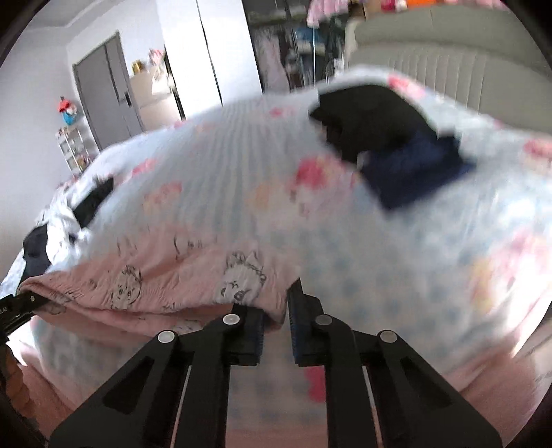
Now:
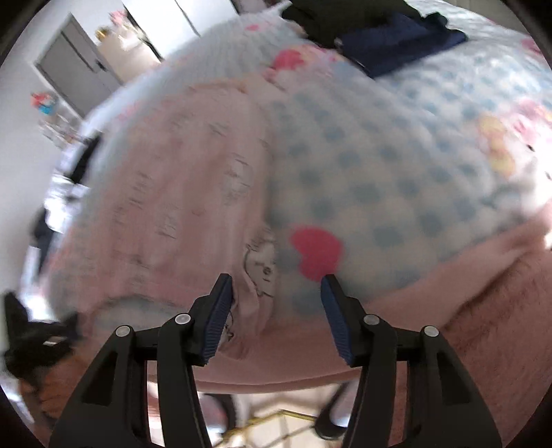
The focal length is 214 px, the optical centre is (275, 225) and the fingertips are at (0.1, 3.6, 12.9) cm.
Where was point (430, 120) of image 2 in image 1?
[429, 265]
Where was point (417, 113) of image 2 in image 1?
[420, 257]
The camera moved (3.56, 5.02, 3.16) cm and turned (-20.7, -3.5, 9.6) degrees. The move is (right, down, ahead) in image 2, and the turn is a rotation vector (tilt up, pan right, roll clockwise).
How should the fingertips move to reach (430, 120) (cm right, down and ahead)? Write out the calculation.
Same point in image 1: (429, 265)
Lens distortion: too large to triangulate
Estimated depth ≈ 14.7 cm
Right of the camera ≈ 15.1 cm
Down from the camera ≈ -10.3 cm
From the fingertips = (right, down, depth) - fingertips = (15.1, -10.3, 14.7) - (0.1, 3.6, 12.9) = (15.0, -13.9, 1.8) cm
If I closed now, would that point be between the fingertips? no
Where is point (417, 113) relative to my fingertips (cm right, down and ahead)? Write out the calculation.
Same point in image 1: (420, 257)
Lens distortion: too large to triangulate
Estimated depth ≈ 15.6 cm
Right of the camera ≈ 14.3 cm
Down from the camera ≈ -11.3 cm
From the fingertips = (right, down, depth) - fingertips = (14.3, -11.3, 15.6) - (0.1, 3.6, 12.9) = (14.2, -14.9, 2.7) cm
If I closed now, would that point be between the fingertips? no
